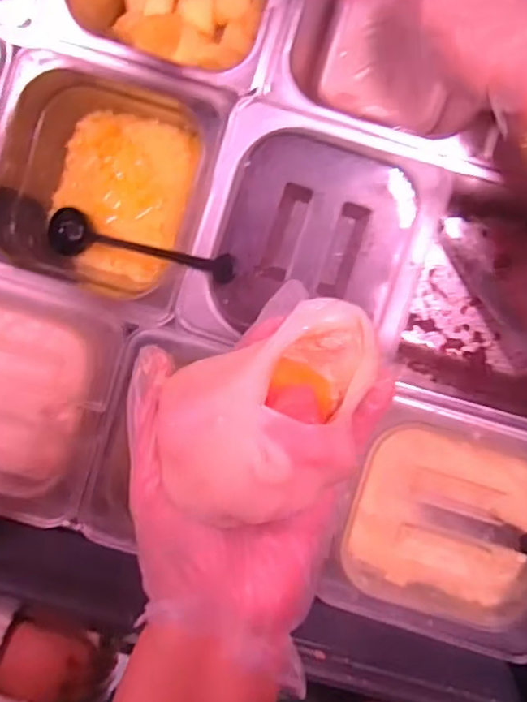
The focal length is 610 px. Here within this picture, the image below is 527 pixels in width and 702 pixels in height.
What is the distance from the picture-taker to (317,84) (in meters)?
0.499

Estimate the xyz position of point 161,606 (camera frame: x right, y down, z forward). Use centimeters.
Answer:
(-4.3, 11.0, 29.4)

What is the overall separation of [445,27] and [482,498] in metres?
0.345

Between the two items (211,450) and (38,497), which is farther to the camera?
(38,497)

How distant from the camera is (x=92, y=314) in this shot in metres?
0.457

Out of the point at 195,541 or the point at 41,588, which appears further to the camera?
the point at 41,588

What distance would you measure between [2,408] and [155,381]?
0.230 meters

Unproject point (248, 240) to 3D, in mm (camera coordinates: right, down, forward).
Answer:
(-10, -80, 435)

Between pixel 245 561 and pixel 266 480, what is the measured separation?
49 mm

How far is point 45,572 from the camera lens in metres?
0.517

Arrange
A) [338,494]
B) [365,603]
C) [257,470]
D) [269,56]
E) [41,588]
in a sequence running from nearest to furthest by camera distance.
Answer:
[257,470]
[338,494]
[269,56]
[365,603]
[41,588]

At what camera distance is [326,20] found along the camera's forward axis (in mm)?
486

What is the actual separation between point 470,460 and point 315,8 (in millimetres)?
390

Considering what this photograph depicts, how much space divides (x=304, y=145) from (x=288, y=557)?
0.270 m

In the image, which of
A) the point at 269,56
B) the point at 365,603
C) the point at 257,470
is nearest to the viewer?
the point at 257,470

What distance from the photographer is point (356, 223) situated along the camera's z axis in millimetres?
434

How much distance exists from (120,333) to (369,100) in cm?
27.9

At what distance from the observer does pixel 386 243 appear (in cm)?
43.0

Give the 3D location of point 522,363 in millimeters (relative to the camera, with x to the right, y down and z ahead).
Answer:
(229, 11, 526)

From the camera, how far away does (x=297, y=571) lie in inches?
11.91

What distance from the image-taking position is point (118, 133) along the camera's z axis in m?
0.517

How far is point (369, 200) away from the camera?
426 millimetres
